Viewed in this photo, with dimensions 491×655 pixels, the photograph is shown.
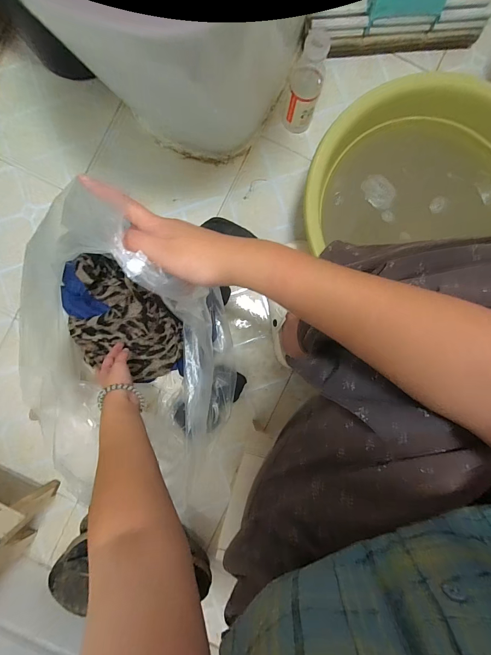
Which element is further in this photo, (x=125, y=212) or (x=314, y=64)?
(x=314, y=64)

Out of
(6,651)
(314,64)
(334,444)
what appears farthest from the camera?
(6,651)

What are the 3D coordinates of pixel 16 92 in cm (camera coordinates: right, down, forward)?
(-48.3, -49.7, 67.4)

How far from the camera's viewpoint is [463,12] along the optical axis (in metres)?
0.651

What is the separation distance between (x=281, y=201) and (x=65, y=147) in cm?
48.5

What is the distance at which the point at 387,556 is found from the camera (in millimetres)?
228

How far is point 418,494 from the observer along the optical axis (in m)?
0.260

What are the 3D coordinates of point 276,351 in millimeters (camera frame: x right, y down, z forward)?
(66, 52, 679)

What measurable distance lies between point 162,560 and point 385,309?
0.270 meters

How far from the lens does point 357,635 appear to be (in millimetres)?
181

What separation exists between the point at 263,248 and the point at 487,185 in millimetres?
656

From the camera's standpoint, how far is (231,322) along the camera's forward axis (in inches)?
27.38

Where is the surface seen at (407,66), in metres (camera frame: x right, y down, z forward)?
(0.360, -0.579, 0.710)

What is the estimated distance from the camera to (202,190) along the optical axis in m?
0.709

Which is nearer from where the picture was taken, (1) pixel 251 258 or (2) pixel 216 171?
(1) pixel 251 258

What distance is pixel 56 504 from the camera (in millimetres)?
698

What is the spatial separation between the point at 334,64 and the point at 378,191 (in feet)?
1.131

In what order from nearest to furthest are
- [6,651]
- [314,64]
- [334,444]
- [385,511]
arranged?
[385,511], [334,444], [314,64], [6,651]

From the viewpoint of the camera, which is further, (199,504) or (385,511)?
(199,504)

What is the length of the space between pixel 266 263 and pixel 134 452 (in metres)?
0.290

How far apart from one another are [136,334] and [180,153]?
412 millimetres

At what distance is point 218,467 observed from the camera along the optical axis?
71.6cm

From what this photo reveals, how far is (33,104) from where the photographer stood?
677 mm
